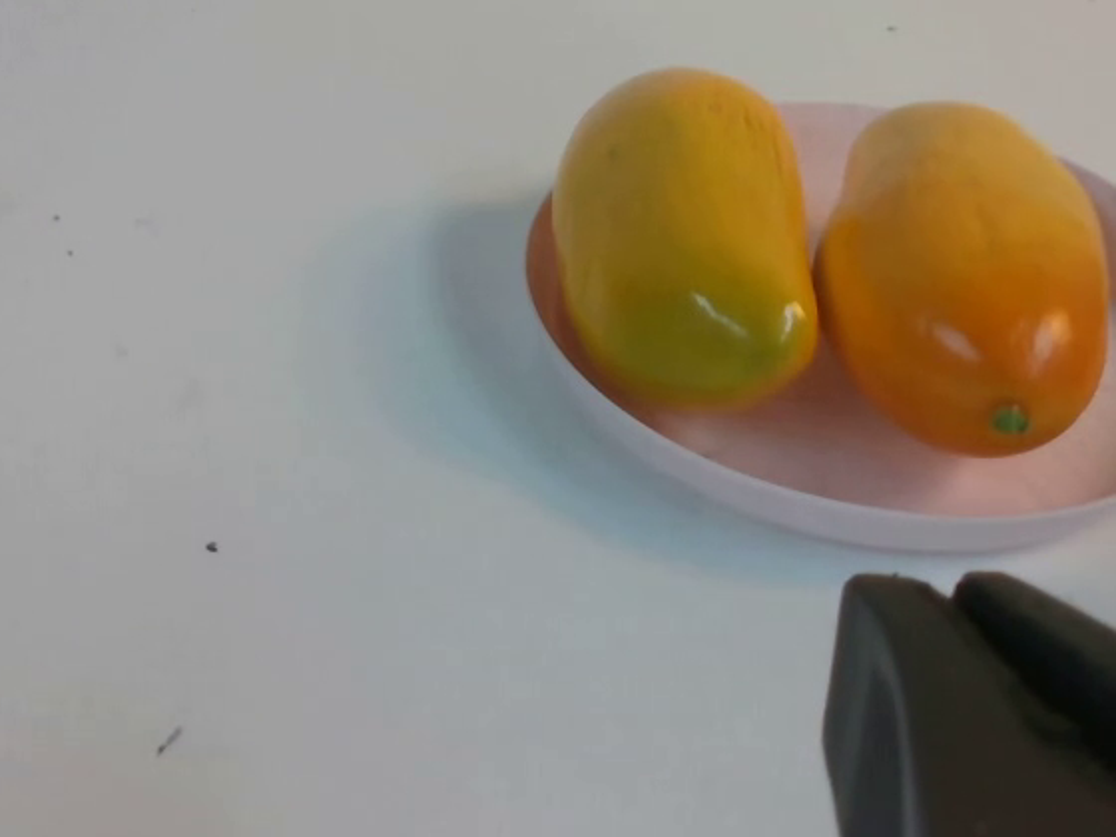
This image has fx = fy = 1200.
Operator: The mango near [680, 214] — how wide is it in reality? Tell me briefly.
Robot: About 0.062 m.
